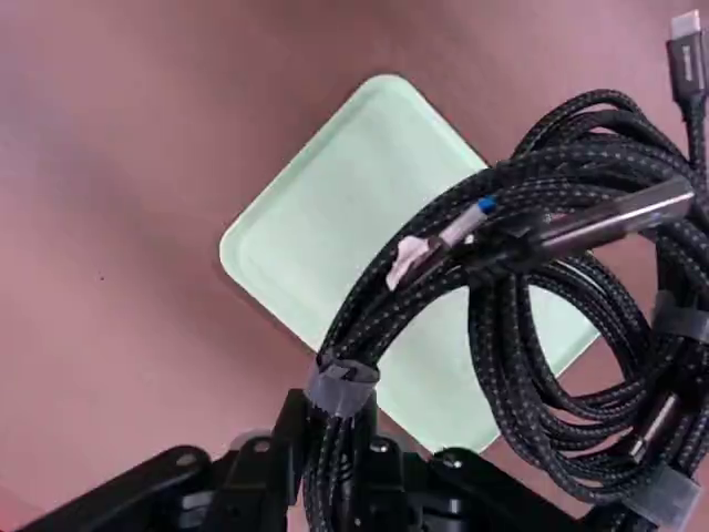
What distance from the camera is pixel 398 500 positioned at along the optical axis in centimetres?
8.2

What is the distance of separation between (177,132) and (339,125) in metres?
0.163

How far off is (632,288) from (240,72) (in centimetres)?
48.4

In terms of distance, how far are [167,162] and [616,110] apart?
40.4 cm

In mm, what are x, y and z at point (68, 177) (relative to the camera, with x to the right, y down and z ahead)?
(-289, -95, 427)

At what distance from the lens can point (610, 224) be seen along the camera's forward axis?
111 mm

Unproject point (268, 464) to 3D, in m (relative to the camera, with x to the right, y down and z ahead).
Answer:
(-0.021, 0.046, 0.102)

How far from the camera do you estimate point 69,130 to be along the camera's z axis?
1.381 feet

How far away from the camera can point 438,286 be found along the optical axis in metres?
0.126

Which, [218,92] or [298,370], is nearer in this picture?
[218,92]

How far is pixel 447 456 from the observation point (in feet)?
0.341

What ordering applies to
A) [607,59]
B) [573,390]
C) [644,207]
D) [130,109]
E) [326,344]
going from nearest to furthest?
[644,207] → [326,344] → [130,109] → [607,59] → [573,390]

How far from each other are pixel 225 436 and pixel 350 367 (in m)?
0.410

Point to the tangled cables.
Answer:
(532,289)

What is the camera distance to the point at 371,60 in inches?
17.08

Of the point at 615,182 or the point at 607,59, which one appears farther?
the point at 607,59

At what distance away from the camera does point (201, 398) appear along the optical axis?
47.2 centimetres

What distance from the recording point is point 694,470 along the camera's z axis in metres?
0.151
